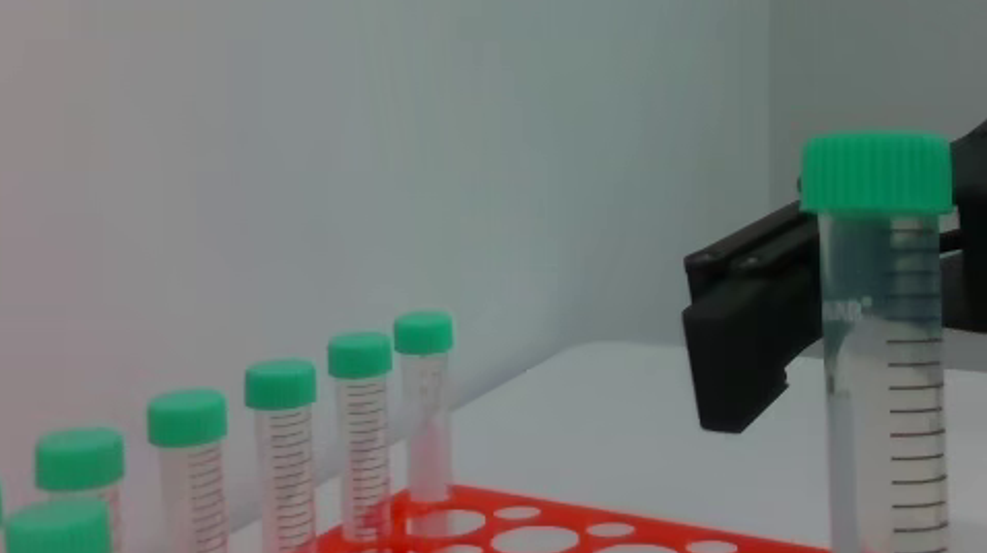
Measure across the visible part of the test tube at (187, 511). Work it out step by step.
Actual size ≈ 1.6 cm
Endpoints: (164, 512), (226, 511)
Apparent size = sqrt((226 - 164)^2 + (512 - 511)^2) = 62 px
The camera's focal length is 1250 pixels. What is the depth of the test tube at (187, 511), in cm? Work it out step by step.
Depth = focal length * actual size / apparent size = 1250 * 1.6 / 62 = 32.3 cm
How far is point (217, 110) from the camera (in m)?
0.527
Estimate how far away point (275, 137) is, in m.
0.558
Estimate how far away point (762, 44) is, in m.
1.126
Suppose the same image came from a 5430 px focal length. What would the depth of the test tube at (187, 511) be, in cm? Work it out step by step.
Depth = focal length * actual size / apparent size = 5430 * 1.6 / 62 = 140.1 cm
